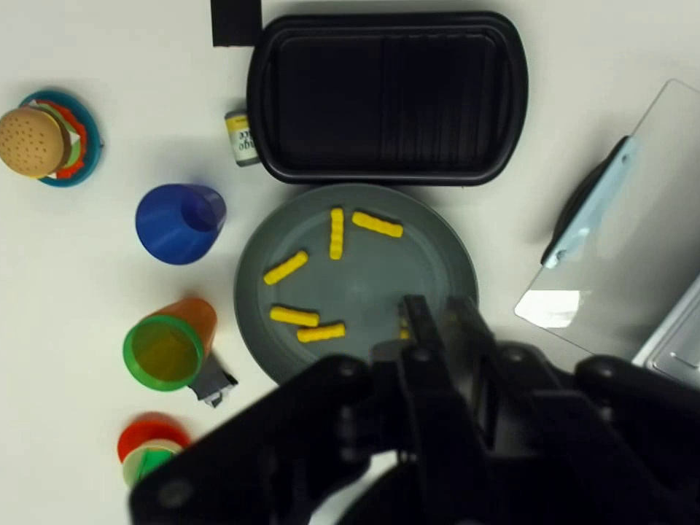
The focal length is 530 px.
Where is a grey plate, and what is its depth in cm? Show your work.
Position in the image: (377, 278)
Edges: (238, 325), (443, 218)
Apparent span = sqrt((443 - 238)^2 + (325 - 218)^2) = 231 px
Actual span ≈ 24.4 cm
Depth = focal length * actual span / apparent span = 530 * 24.4 / 231 = 56.0 cm
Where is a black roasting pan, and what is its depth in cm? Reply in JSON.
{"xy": [333, 95], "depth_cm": 52.7}
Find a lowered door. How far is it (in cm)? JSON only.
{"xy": [654, 227], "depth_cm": 53.2}
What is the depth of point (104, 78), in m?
0.551
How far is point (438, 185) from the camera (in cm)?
51.8
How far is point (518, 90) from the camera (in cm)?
48.1
